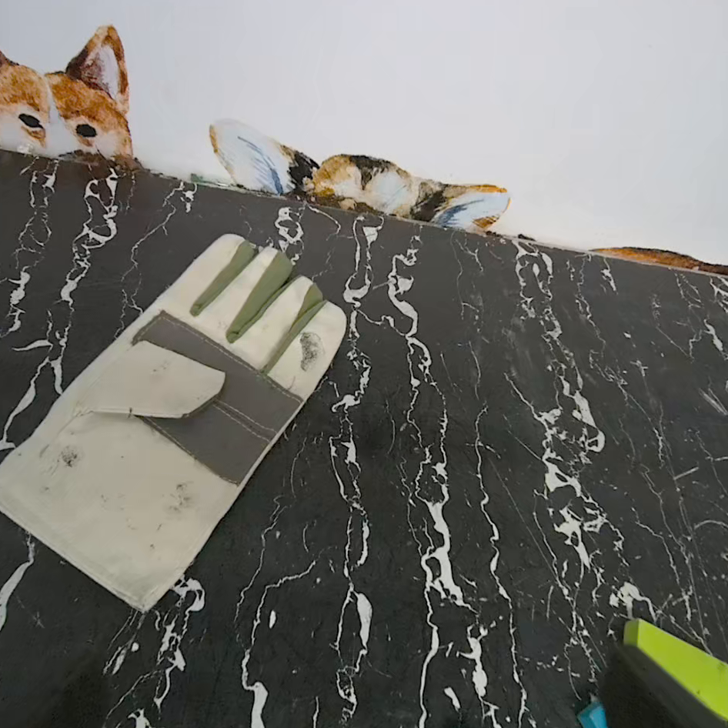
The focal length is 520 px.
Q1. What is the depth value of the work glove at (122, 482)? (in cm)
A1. approx. 31.4 centimeters

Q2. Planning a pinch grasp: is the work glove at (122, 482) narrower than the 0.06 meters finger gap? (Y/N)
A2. N

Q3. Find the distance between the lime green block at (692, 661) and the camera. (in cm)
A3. approx. 31.0 centimeters

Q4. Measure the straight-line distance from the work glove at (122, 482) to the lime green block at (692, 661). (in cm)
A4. approx. 35.8 centimeters

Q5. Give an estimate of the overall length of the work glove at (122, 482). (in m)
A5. approx. 0.241 meters

